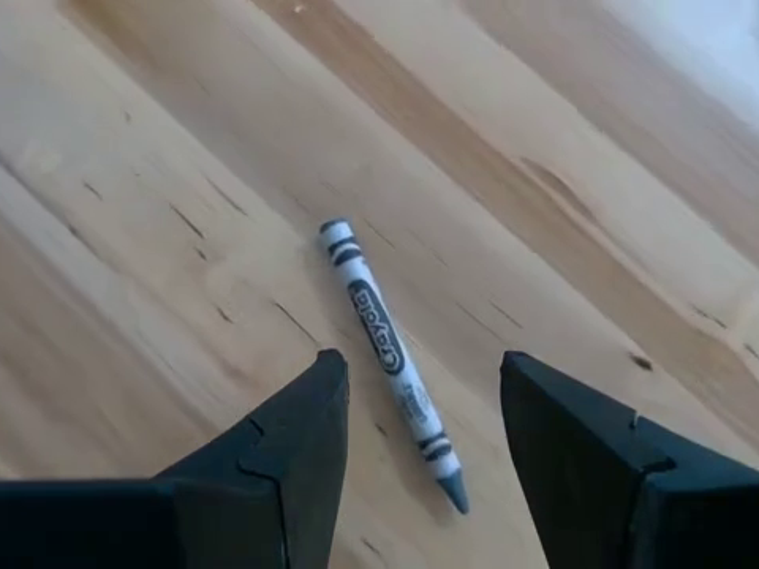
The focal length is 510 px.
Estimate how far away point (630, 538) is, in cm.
6.1
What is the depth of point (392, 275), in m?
0.155
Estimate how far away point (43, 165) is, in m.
0.154
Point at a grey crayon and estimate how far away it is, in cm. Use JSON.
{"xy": [391, 362], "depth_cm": 14.7}
